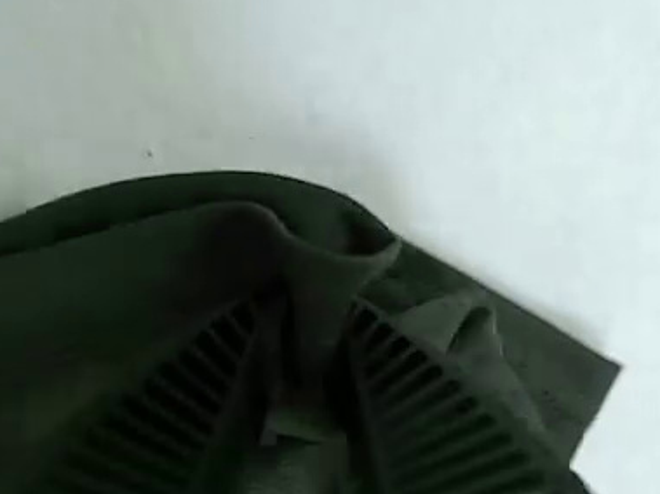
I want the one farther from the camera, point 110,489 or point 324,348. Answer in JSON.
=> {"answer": "point 324,348"}
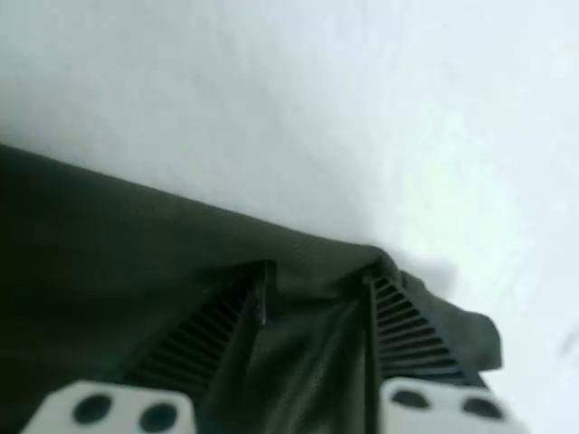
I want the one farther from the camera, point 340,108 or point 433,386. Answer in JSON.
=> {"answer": "point 340,108"}
